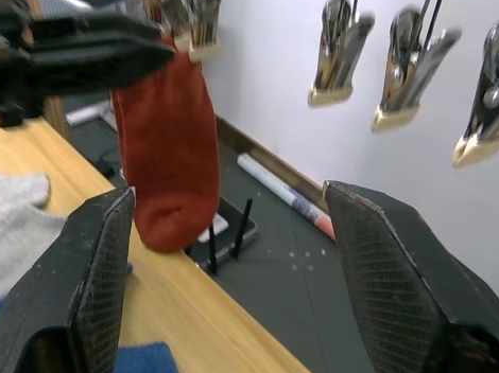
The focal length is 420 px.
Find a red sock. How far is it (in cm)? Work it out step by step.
Location: (166, 118)
Opposite edges: (122, 160), (217, 146)
Apparent span = sqrt((217 - 122)^2 + (160 - 146)^2) = 96 px
Actual span ≈ 8.3 cm
Depth = focal length * actual span / apparent span = 420 * 8.3 / 96 = 36.3 cm
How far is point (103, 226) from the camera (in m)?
0.08
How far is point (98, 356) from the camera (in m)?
0.07
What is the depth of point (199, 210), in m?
0.38
